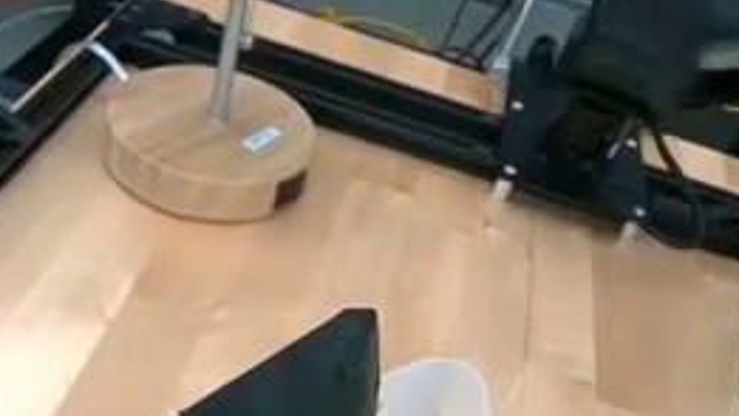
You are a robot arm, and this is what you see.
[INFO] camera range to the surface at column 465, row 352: 56.6 centimetres
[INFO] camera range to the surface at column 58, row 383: 47.5 centimetres
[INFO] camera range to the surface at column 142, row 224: 58.1 centimetres
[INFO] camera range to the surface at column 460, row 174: 72.2 centimetres
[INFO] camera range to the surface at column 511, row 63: 82.2 centimetres
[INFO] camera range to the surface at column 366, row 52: 82.6 centimetres
